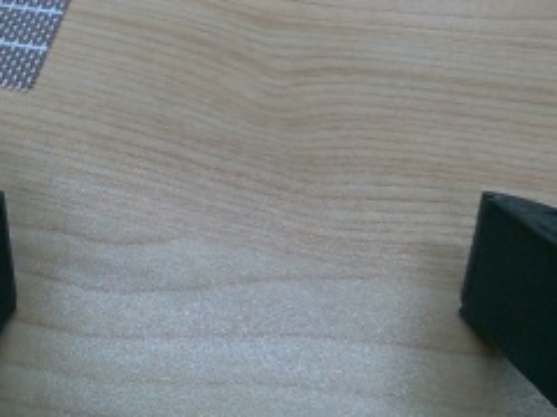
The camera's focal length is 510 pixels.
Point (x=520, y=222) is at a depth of 0.084 m.
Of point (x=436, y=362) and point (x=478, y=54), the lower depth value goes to point (x=436, y=362).
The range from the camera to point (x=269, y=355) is 0.098 m.
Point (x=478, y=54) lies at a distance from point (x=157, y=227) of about 0.094 m.
